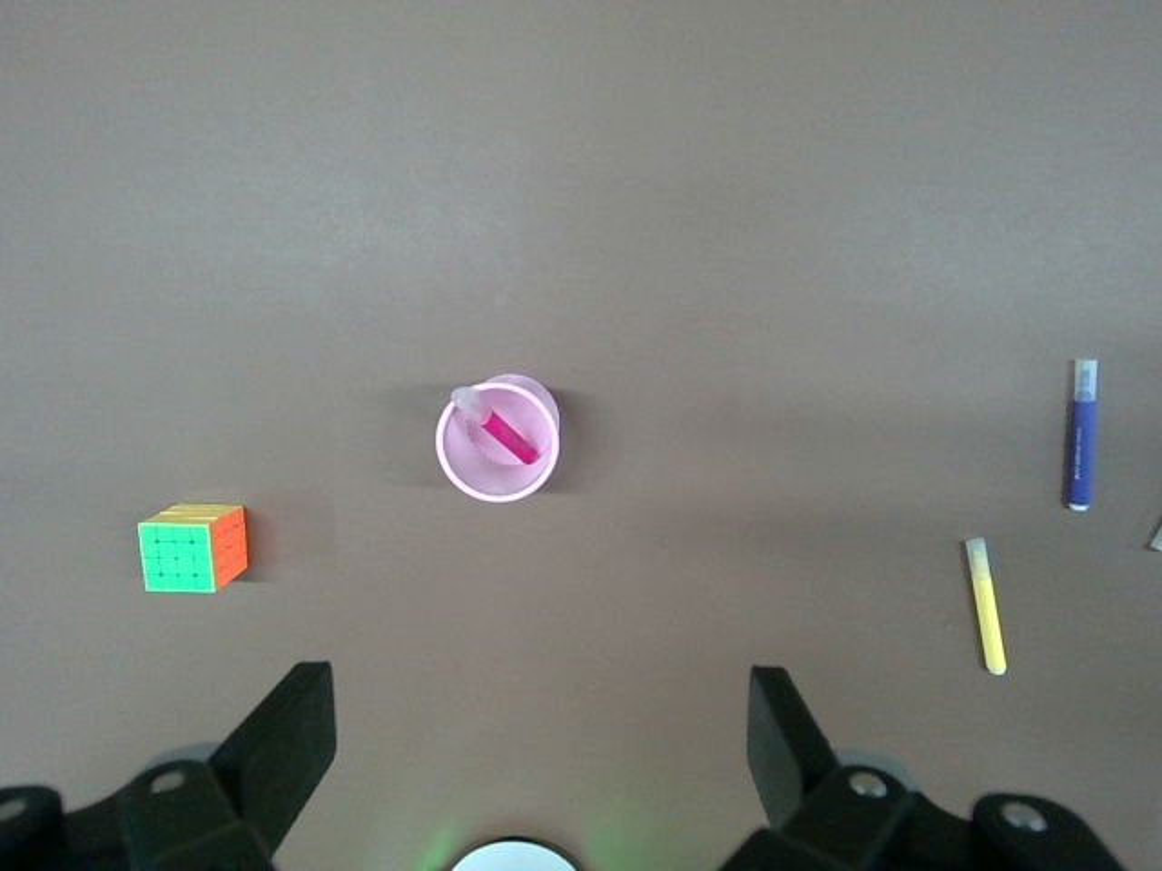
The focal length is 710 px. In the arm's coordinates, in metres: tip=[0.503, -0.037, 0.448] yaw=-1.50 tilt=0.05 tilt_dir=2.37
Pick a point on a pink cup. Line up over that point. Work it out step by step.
Pink cup: pixel (478, 463)
Going straight down, the gripper lands at: (593, 452)
Offset right in the picture ~ -0.094 m
Offset up in the picture ~ -0.003 m
Picture right, in the arm's axes = (cos(yaw), sin(yaw)) = (cos(-1.50), sin(-1.50)) = (0.071, -0.997)
Picture up, in the arm's axes = (-sin(yaw), cos(yaw)) = (0.997, 0.071)
Move = offset right * picture right + offset up * picture up = -0.094 * (0.071, -0.997) + (-0.003) * (0.997, 0.071) = (-0.010, 0.094) m
New position = tip + move = (0.503, -0.037) + (-0.010, 0.094) = (0.493, 0.057) m
Distance to move = sqrt((-0.010)**2 + 0.094**2) = 0.095 m
Lined up already (within 0.02 m)? 0.095 >= 0.02, so no
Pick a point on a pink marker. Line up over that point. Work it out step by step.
Pink marker: pixel (469, 403)
Going straight down, the gripper lands at: (593, 452)
Offset right in the picture ~ -0.085 m
Offset up in the picture ~ 0.051 m
Picture right, in the arm's axes = (cos(yaw), sin(yaw)) = (cos(-1.50), sin(-1.50)) = (0.071, -0.997)
Picture up, in the arm's axes = (-sin(yaw), cos(yaw)) = (0.997, 0.071)
Move = offset right * picture right + offset up * picture up = -0.085 * (0.071, -0.997) + 0.051 * (0.997, 0.071) = (0.045, 0.088) m
New position = tip + move = (0.503, -0.037) + (0.045, 0.088) = (0.548, 0.051) m
Distance to move = sqrt(0.045**2 + 0.088**2) = 0.099 m
Lined up already (within 0.02 m)? 0.099 >= 0.02, so no
